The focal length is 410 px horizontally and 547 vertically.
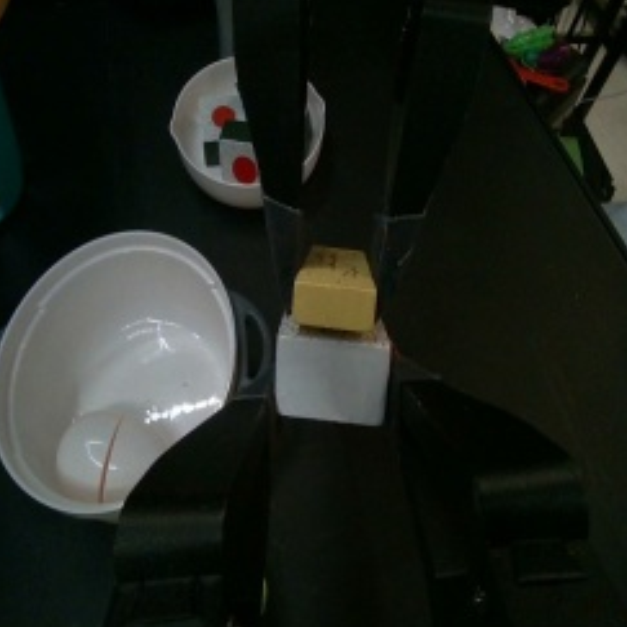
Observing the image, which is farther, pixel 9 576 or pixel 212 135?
pixel 212 135

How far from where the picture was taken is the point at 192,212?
333mm

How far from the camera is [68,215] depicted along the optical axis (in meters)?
0.323

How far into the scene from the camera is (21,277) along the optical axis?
0.979 feet

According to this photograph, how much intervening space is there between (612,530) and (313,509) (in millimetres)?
190

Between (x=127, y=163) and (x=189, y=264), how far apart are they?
5.91 inches

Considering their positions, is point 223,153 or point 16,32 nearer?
point 223,153

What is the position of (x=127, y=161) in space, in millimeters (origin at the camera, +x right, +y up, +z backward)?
(-161, 99, -351)

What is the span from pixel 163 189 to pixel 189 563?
31.0 centimetres

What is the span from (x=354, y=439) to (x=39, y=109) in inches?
14.07

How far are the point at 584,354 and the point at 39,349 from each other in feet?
1.202

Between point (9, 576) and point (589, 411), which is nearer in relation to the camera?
point (9, 576)

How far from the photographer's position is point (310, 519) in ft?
0.800

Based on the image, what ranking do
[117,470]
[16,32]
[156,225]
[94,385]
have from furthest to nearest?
[16,32] > [156,225] > [94,385] > [117,470]

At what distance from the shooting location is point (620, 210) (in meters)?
0.535

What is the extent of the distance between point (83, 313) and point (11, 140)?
0.385 ft

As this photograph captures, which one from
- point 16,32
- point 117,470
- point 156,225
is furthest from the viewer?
point 16,32

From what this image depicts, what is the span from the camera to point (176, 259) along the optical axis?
0.253m

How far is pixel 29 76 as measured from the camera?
1.267ft

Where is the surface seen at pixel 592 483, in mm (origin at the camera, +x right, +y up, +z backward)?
(184, -85, -261)

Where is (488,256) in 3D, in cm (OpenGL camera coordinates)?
(14.5, 3.5, -33.1)

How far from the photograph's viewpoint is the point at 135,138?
36.2 centimetres

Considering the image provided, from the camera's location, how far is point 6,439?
0.192 m
